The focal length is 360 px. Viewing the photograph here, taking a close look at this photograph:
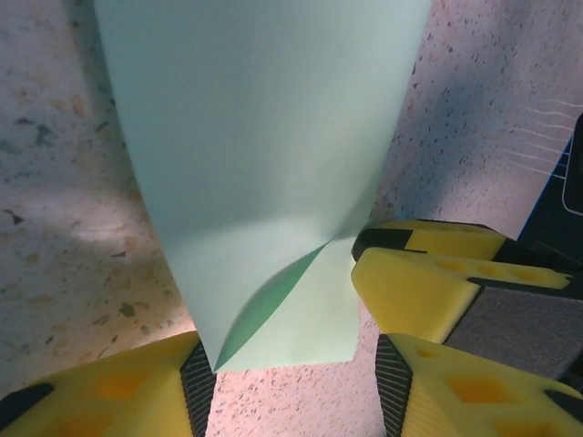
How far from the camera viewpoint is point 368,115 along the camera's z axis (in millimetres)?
122

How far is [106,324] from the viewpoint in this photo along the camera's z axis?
8.3 cm

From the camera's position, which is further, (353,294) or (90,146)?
(353,294)

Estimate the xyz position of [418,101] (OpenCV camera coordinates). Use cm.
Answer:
(5.2, -4.7, 14.4)

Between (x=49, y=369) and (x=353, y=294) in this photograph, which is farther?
(x=353, y=294)

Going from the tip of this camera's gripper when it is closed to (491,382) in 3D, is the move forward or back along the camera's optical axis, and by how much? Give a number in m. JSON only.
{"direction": "back", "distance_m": 0.026}

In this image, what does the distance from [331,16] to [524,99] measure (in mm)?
225

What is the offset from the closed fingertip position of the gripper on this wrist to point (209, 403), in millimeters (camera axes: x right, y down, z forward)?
(-24, 16, 3)

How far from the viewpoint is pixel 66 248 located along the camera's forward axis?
0.228ft

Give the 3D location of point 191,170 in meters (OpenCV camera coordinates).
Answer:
(-0.023, -0.011, 0.080)

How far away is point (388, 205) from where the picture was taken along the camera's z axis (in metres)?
0.164

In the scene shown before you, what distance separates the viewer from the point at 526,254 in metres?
0.150

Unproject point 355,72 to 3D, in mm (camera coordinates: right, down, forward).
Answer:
(20, -44, 107)

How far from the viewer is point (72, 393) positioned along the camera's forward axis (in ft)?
0.199

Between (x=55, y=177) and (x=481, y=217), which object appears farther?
(x=481, y=217)

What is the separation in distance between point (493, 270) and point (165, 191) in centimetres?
9.9

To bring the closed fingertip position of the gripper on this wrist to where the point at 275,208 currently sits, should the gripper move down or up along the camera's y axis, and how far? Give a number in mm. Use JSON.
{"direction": "up", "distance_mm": 37}

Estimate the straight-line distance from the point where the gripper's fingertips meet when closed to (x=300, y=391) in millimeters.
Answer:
105

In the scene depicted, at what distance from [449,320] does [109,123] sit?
9.8 centimetres

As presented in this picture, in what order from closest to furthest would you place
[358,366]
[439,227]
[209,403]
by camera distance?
[209,403], [439,227], [358,366]

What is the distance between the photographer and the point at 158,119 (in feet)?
0.231

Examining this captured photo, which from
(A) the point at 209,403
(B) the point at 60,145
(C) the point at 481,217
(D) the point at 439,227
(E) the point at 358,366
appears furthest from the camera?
(C) the point at 481,217

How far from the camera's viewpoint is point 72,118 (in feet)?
0.200

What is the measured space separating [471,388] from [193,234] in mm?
69

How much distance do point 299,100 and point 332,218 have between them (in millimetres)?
50

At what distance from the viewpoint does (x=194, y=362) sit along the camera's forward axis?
0.080 metres

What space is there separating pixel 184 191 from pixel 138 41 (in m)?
0.032
